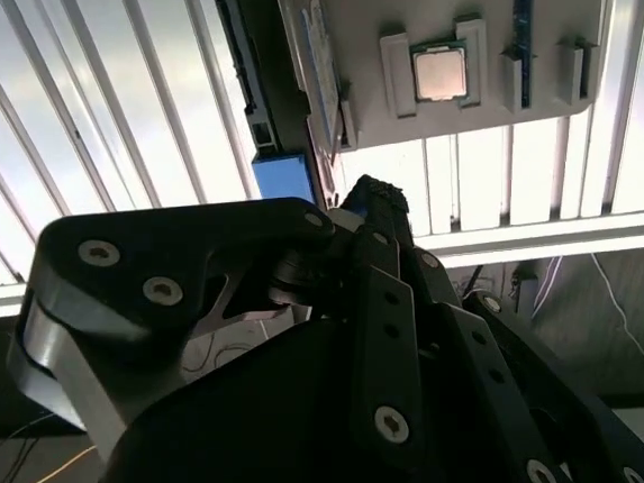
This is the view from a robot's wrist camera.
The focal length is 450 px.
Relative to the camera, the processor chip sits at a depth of 283 mm.
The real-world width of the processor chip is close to 32 mm.
